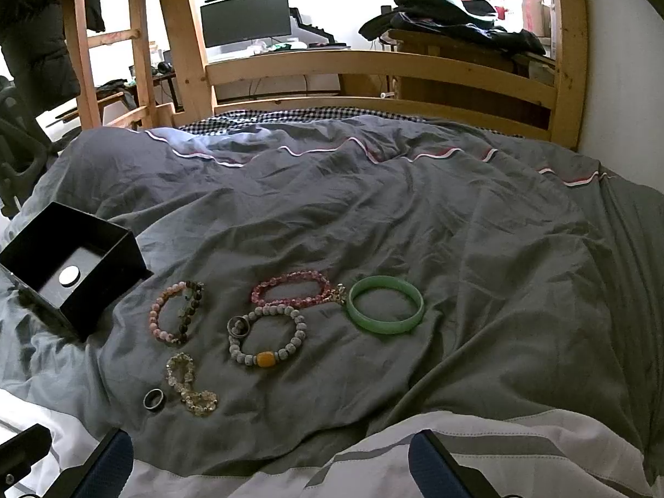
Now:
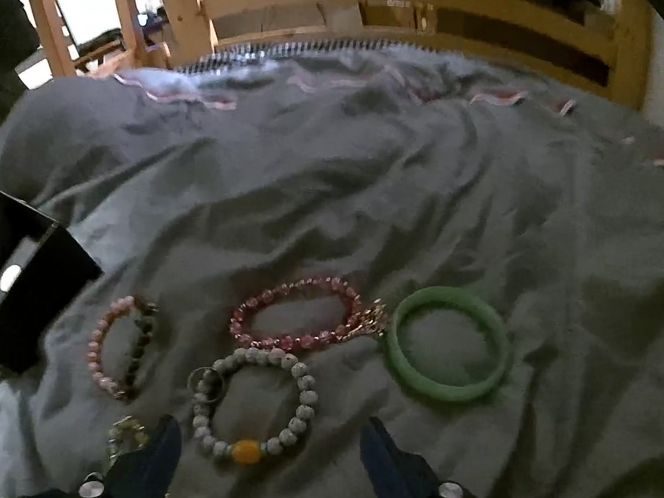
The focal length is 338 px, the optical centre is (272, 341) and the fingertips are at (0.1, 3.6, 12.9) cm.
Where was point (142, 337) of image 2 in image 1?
[194, 302]
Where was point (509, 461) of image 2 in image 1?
[423, 358]
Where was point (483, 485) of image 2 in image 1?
[407, 371]
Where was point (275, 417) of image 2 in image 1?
[281, 340]
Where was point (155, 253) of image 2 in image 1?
[199, 257]
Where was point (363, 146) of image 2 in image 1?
[332, 195]
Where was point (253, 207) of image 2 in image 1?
[263, 231]
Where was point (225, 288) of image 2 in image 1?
[248, 275]
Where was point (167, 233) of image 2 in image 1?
[206, 246]
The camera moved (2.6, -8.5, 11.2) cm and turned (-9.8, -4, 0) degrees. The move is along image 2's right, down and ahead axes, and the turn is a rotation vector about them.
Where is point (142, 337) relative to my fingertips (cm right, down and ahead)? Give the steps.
Match in image 1: (194, 302)
Lens distortion: small
With the camera's turn undone = (194, 302) rotated by (9.8, 4, 0) degrees = (216, 243)
Shift in y = 243 - 337 = -94 px
Pixels from centre = 243 - 341 = -98 px
Depth = (focal length · move down - pixels from centre · move ahead) / shift = (338 · (-8.5) - (-98) · 11.2) / (-94) = (-2873 - (-1097.6)) / (-94) = -1775.4 / (-94) = 18.9 cm
Right of the camera ≈ -7.7 cm
Down from the camera ≈ -0.2 cm
Offset = (right, down, depth) - fingertips = (-7.7, -0.2, 18.9) - (0.1, 3.6, 12.9) = (-7.8, -3.8, 6.0) cm
Would the fingertips close on that exact spot? no
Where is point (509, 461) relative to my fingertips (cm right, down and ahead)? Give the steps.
Match in image 1: (423, 358)
Lens distortion: too large to triangulate
Estimated depth ≈ 12.0 cm
Right of the camera ≈ 10.9 cm
Down from the camera ≈ 5.5 cm
Offset = (right, down, depth) - fingertips = (10.9, 5.5, 12.0) - (0.1, 3.6, 12.9) = (10.8, 1.9, -0.9) cm
Would the fingertips close on that exact spot? no
